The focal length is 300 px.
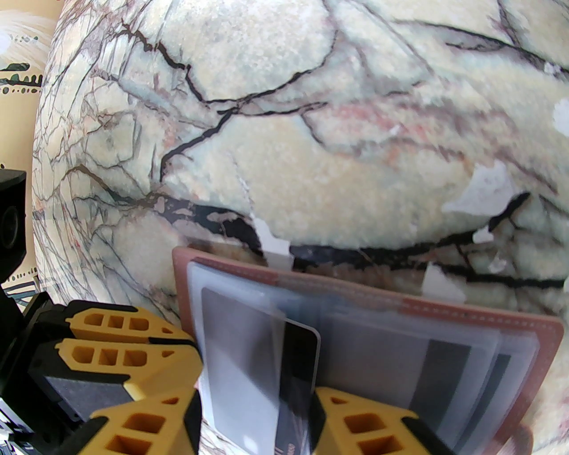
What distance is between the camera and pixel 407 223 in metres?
0.08

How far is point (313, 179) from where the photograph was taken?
9.9 centimetres

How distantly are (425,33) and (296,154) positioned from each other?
0.211 ft

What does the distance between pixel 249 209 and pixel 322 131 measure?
42mm

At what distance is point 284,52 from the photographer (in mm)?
98

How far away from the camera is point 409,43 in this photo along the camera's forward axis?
0.230 ft

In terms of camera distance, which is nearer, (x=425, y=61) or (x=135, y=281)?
(x=425, y=61)

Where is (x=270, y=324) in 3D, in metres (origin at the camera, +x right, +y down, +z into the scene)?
(0.005, 0.035, 0.108)

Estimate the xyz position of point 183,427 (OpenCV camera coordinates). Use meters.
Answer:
(-0.019, 0.051, 0.063)

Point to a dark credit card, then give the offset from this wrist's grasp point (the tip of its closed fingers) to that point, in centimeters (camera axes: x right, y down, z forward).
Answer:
[300,356], offset (1.3, -0.4, 1.1)

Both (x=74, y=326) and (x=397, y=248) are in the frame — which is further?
(x=74, y=326)

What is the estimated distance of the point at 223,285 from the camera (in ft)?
0.40

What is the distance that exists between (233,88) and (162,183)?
0.210ft

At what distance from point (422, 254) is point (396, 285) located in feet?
0.04

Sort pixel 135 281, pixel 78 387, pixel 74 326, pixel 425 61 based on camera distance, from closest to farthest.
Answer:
pixel 425 61 → pixel 78 387 → pixel 74 326 → pixel 135 281

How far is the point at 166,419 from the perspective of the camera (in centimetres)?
6.4

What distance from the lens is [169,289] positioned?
16.0 cm

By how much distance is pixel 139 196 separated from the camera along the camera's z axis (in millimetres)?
167
